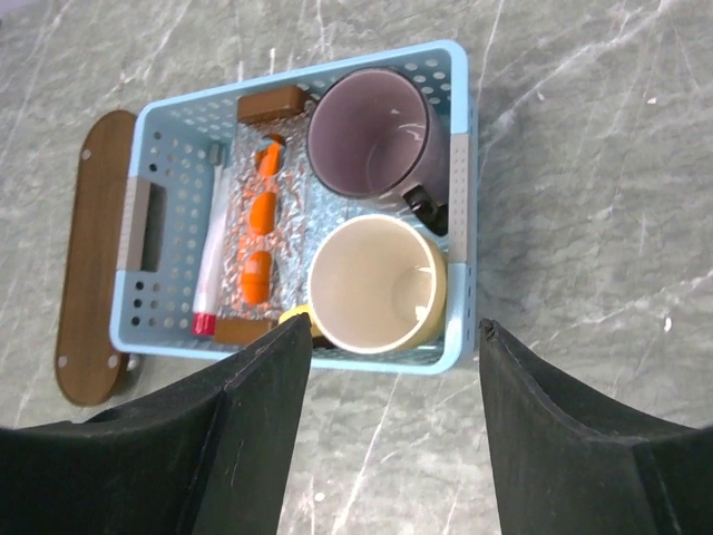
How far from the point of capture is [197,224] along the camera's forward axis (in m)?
0.477

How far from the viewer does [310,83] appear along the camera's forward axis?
1.191ft

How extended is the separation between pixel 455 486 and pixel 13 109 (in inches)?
29.25

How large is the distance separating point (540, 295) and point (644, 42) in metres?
0.195

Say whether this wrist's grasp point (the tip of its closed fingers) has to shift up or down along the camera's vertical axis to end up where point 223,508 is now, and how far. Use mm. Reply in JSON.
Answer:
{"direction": "down", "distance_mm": 23}

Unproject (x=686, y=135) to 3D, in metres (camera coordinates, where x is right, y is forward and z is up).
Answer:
(0.220, 0.298, 0.088)

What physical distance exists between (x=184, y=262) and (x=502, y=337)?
15.58 inches

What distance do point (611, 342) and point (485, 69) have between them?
0.756ft

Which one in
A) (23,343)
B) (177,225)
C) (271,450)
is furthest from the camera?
(23,343)

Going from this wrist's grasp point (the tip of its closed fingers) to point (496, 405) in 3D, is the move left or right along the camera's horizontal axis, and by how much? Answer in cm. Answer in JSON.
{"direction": "right", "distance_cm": 2.1}

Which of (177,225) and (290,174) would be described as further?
(177,225)

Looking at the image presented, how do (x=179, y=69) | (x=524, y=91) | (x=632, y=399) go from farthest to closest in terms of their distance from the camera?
(x=179, y=69) → (x=524, y=91) → (x=632, y=399)

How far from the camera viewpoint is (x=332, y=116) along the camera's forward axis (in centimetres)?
34.2

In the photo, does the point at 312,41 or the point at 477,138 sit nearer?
the point at 477,138

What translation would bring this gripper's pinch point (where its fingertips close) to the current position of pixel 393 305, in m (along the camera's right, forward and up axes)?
(0.018, 0.224, -0.012)

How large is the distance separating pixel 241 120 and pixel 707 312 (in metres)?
0.356

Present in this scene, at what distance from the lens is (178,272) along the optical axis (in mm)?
458

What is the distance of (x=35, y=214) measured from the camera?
0.643 meters

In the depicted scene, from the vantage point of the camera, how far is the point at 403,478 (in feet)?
1.185

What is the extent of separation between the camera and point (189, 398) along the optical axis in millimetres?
86

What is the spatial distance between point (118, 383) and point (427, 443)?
0.313 m

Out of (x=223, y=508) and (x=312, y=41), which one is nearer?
(x=223, y=508)

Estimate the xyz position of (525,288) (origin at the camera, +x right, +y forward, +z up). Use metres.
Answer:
(0.122, 0.337, -0.015)

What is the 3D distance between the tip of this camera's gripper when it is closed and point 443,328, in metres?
0.151

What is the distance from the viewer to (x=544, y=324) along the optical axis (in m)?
0.327

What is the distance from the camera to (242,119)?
0.383 metres

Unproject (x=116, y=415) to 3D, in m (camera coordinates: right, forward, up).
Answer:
(-0.037, 0.079, -0.023)
